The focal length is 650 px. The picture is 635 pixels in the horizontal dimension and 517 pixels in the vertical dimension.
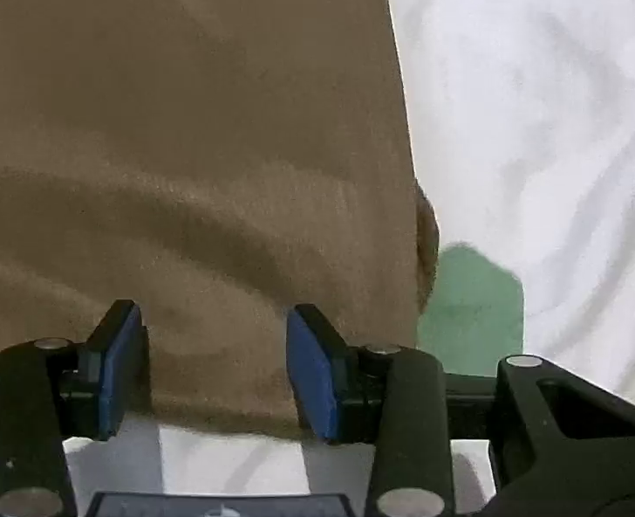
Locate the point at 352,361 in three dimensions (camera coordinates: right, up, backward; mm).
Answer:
(6, -17, -106)

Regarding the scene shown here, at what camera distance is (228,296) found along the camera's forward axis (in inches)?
7.07

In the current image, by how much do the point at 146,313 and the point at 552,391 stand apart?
0.384 ft

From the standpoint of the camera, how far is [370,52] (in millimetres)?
217

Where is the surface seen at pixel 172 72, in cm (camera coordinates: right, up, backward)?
(-4.8, 6.2, -20.8)

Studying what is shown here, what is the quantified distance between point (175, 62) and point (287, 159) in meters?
0.053

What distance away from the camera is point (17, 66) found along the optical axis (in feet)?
0.665

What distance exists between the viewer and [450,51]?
0.236 metres

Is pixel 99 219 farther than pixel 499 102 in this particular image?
No

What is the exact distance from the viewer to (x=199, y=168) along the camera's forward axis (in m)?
0.195

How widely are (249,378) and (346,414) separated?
0.242 feet

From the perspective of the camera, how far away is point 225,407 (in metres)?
0.167

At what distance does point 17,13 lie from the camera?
212mm

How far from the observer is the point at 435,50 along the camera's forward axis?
0.771 feet

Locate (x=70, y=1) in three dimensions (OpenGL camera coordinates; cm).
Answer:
(-9.1, 9.4, -21.7)

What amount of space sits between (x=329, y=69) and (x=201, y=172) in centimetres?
5.7

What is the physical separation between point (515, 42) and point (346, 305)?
0.446ft

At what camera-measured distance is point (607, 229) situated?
207 mm

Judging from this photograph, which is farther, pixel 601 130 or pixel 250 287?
pixel 601 130

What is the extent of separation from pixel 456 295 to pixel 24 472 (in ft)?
0.495
